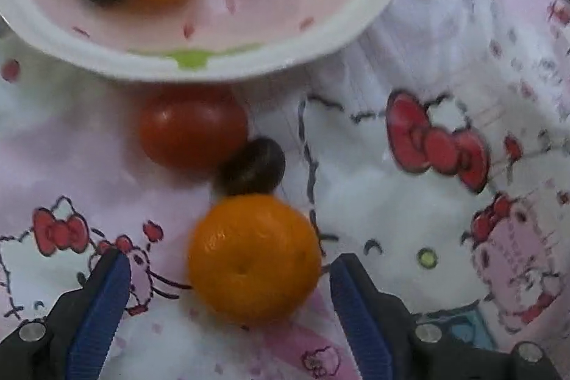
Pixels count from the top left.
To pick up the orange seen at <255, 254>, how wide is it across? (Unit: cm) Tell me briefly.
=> I'd put it at 4.2 centimeters.
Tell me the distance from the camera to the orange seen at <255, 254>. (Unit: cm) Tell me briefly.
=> 11.4 centimeters from the camera.
